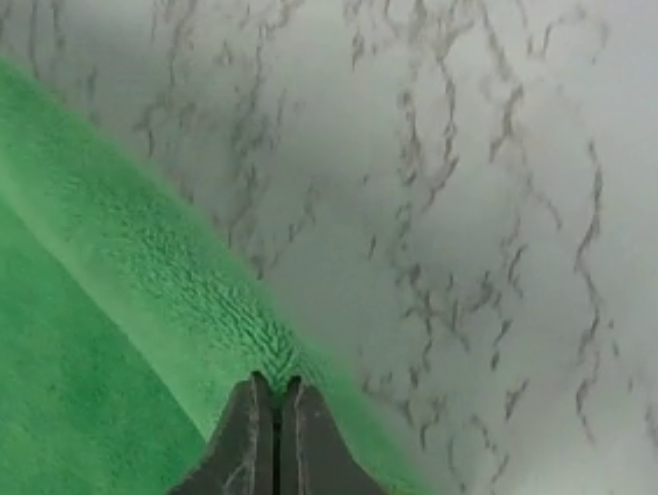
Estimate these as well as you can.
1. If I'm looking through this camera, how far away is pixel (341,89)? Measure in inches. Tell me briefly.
The estimated depth of pixel (341,89) from the camera is 9.8 inches.
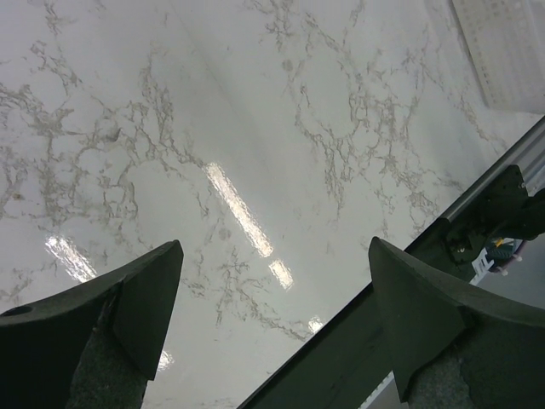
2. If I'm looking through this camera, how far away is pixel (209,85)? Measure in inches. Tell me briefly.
The estimated depth of pixel (209,85) from the camera is 12.9 inches.
